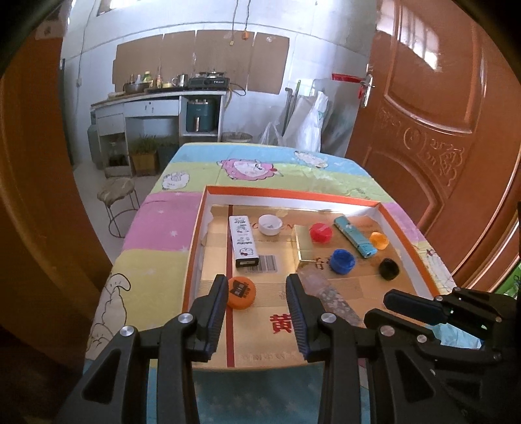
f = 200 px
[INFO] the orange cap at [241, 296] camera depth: 17.0 cm
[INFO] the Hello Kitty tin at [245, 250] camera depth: 21.1 cm
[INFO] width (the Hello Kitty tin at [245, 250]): 2.4 cm
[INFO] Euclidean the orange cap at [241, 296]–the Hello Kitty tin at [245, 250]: 5.5 cm
